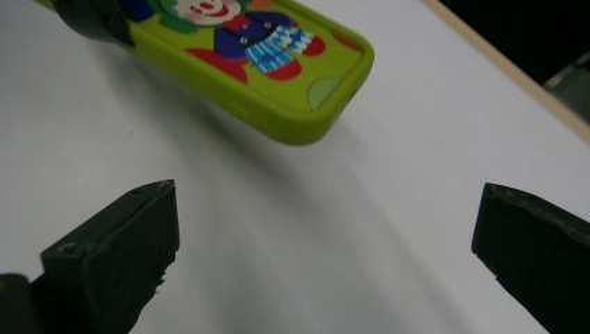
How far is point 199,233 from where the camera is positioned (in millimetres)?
152

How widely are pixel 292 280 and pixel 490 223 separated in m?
0.098

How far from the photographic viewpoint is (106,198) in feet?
0.488

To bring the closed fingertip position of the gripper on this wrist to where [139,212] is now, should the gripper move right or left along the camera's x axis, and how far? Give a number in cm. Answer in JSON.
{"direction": "left", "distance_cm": 4.4}

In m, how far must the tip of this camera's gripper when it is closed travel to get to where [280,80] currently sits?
0.043

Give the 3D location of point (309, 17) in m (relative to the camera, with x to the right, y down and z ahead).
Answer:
(0.007, -0.072, 0.145)

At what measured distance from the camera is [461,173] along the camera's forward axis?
23.0 centimetres

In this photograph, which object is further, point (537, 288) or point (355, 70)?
point (355, 70)

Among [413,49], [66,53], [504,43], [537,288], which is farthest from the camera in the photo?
[504,43]

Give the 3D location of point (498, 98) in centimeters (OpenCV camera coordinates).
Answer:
(20.8, -7.1, 30.7)

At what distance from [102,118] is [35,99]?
0.118 ft

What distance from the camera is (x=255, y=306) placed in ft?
0.464

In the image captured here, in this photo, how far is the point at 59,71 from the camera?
179 millimetres

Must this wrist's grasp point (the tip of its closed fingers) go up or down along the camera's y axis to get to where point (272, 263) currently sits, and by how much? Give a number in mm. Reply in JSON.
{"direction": "down", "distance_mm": 43}

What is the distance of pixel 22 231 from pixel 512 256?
0.603ft

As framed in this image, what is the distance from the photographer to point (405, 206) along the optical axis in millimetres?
198

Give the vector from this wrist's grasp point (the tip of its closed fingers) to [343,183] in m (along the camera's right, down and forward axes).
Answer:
(0.022, 0.004, 0.081)

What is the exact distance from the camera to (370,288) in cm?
16.1

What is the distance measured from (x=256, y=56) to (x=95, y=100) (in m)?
0.116

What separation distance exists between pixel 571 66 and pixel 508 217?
5.317ft

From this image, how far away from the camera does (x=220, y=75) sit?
0.356ft

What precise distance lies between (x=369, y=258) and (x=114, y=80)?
7.40 inches

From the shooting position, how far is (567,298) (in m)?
0.065

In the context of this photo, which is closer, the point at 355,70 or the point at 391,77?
the point at 355,70

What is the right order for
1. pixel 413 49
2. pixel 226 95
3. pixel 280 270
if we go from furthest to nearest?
1. pixel 413 49
2. pixel 280 270
3. pixel 226 95

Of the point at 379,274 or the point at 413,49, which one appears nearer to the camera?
the point at 379,274

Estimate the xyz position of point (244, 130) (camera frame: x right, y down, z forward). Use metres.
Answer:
(-0.033, -0.024, 0.194)
